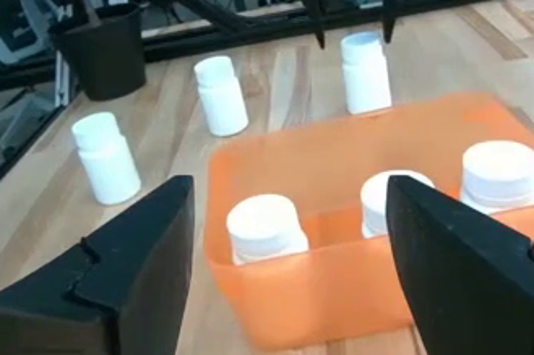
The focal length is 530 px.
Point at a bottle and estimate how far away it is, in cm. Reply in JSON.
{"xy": [104, 154], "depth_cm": 42.8}
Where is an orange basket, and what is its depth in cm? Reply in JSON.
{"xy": [317, 295], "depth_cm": 25.4}
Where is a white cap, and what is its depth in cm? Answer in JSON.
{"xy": [502, 162], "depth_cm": 26.0}
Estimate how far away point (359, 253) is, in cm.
24.1
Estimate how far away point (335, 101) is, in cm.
53.2
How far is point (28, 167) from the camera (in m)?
0.547
